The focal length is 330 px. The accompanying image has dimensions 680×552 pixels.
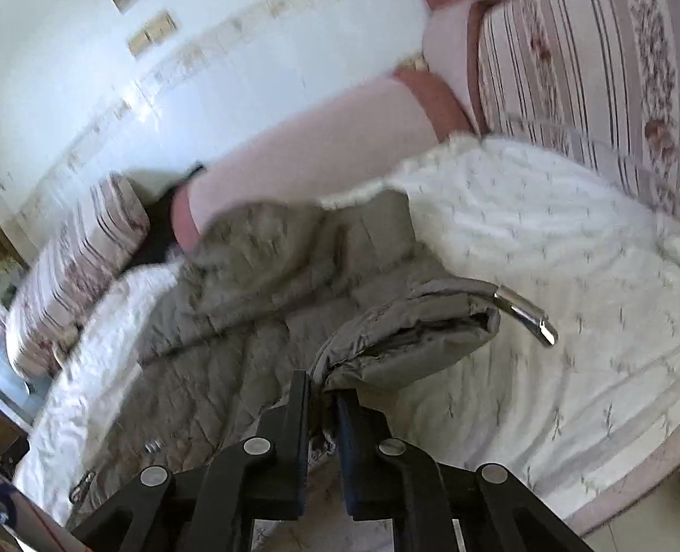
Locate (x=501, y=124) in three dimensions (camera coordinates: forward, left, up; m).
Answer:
(0.599, -0.348, 0.324)

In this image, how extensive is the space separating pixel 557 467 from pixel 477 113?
2.395 ft

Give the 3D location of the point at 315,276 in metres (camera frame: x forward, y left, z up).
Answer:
(0.455, 0.034, -0.001)

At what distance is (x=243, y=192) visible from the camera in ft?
2.466

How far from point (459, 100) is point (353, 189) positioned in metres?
0.352

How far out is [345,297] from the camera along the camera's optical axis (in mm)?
408

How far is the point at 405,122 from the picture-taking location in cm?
69.4

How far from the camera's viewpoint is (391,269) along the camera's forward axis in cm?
40.6

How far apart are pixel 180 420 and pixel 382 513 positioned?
36.4 cm

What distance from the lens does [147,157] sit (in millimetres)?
933

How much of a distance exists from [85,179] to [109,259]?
0.440 metres

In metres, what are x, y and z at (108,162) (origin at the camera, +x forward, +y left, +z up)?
(0.914, 0.800, 0.415)

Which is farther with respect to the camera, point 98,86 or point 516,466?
point 98,86

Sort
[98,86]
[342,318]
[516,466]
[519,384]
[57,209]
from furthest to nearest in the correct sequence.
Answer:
[57,209] → [98,86] → [342,318] → [519,384] → [516,466]

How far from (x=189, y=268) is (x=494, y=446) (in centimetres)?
52.3

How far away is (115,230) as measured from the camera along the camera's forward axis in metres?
0.765

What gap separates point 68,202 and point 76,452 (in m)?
1.031

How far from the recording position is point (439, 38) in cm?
70.0

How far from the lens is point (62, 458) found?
38.8 centimetres

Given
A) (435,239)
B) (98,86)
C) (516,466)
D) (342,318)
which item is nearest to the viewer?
(516,466)

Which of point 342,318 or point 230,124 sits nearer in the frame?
point 342,318

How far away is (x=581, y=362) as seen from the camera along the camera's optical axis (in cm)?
22.5

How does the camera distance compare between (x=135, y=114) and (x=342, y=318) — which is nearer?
(x=342, y=318)
